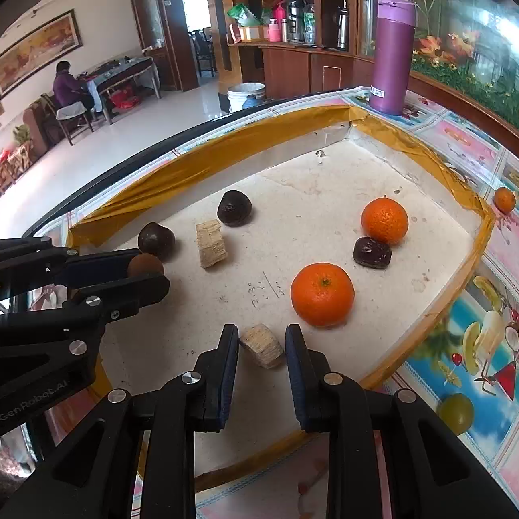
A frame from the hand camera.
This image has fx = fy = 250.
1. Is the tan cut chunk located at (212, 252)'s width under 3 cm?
Yes
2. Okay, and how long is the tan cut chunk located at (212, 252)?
27 mm
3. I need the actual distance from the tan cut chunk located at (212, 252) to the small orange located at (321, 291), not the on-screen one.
70 mm
